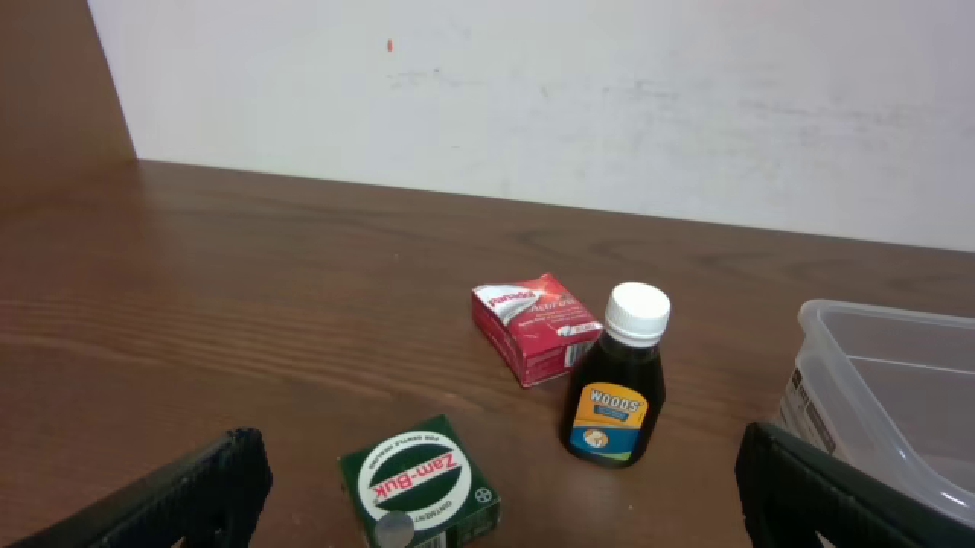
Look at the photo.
> Tell me which way, left or right, the TCP should go for the red-and-white packet.
right
> Range to the red-and-white packet? Report lengths in cm. Number only.
34.4
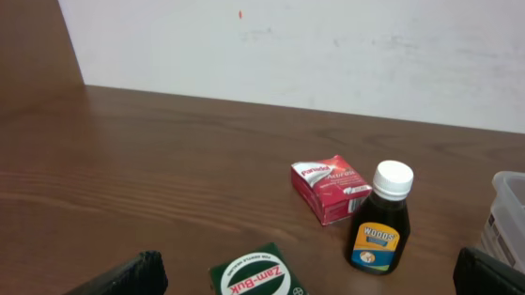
> Tell me which way, left or right, the TCP should go for the container at <524, 245>.
right
> Range to the red-and-white packet? Report lengths in cm. Number only.
35.1
